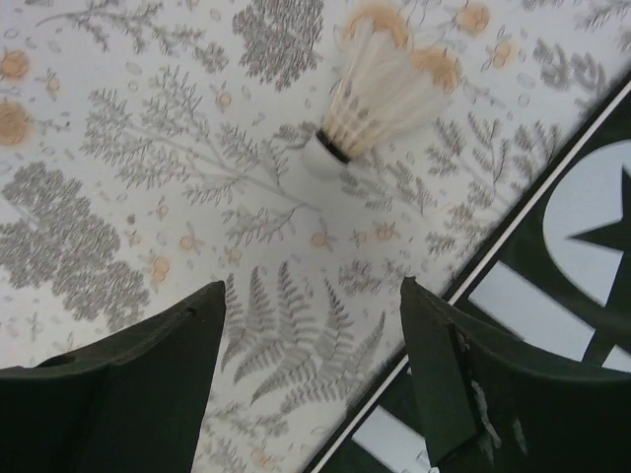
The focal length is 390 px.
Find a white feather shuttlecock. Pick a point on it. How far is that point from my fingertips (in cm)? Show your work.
Where the fingertips would meet: at (312, 290), depth ≈ 14.9 cm
White feather shuttlecock: at (385, 99), depth ≈ 19.5 cm
Forward = object depth − fingertip depth = 19.5 − 14.9 = 4.6 cm
Right of the fingertips ≈ 3.6 cm
Down from the fingertips ≈ -9.1 cm
Total distance = √(forward² + right² + down²) = √(4.6² + 3.6² + (-9.1)²) = 10.8 cm
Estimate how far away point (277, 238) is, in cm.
25.3
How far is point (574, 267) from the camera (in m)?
0.218
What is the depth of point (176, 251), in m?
0.260
